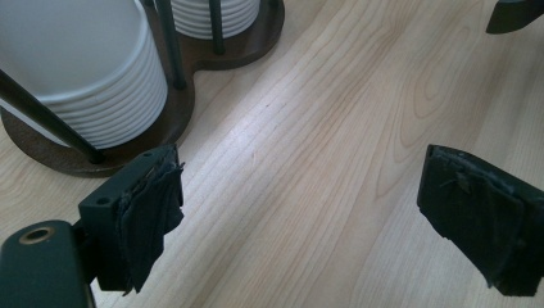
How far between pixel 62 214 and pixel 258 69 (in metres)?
0.151

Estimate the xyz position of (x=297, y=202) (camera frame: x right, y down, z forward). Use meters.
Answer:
(0.015, 0.029, 0.171)

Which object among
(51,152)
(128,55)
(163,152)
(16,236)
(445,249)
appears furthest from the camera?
(445,249)

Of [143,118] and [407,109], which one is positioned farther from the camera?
[407,109]

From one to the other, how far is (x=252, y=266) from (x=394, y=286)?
84mm

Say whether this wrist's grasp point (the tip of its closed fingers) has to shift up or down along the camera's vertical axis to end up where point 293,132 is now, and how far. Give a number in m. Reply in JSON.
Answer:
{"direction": "up", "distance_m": 0.022}

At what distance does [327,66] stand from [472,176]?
16.3 cm

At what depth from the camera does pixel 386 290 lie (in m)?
0.159

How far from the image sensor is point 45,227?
6.3 centimetres

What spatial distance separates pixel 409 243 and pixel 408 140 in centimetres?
7.2

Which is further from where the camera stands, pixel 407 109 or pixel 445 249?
pixel 407 109

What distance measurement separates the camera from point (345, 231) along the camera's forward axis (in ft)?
0.553

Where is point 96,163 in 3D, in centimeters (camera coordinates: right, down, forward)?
(-9.4, 0.5, 14.9)

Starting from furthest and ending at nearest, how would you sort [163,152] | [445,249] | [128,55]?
1. [445,249]
2. [128,55]
3. [163,152]

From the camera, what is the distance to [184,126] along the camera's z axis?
0.568 feet

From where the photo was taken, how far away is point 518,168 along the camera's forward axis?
0.205 metres

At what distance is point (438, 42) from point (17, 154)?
0.320 m

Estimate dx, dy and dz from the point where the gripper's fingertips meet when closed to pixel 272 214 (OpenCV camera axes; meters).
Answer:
(-0.009, 0.029, 0.052)

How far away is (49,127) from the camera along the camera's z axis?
0.352ft

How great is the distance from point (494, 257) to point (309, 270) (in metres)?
0.105

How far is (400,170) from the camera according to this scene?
19.0 cm

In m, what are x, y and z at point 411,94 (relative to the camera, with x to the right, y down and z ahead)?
(0.109, -0.047, 0.217)

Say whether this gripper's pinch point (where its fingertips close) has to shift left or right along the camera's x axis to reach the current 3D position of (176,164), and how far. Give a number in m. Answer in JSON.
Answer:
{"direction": "left", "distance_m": 0.042}

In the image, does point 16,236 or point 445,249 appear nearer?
point 16,236

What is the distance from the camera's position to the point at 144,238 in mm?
74

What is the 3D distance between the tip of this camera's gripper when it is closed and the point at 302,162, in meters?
0.069

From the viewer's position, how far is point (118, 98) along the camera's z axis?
0.127 metres
